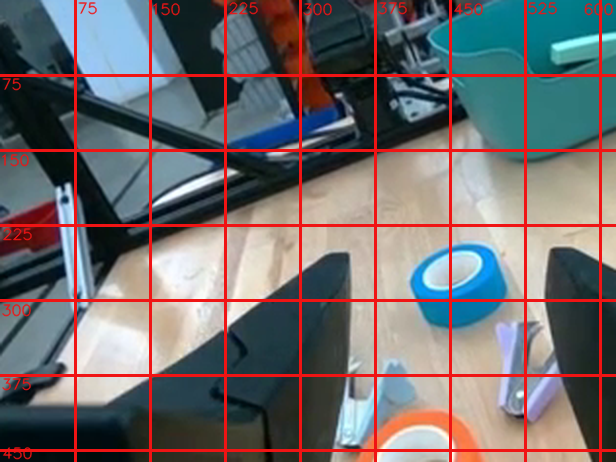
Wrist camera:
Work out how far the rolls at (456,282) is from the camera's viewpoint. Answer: 45.5 centimeters.
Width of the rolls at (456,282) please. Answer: 6.0 centimeters.
